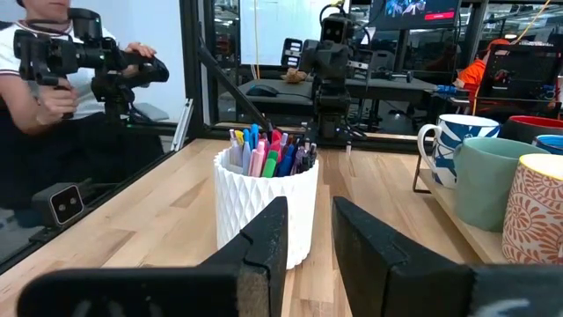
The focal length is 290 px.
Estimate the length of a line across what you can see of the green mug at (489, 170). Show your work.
Real span ≈ 12.6 cm
Endpoints: (461, 219), (508, 140)
Apparent span = √((508 − 461)² + (219 − 140)²) = 92 px
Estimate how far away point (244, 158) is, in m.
0.319
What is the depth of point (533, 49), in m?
1.943
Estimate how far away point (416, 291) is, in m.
0.052
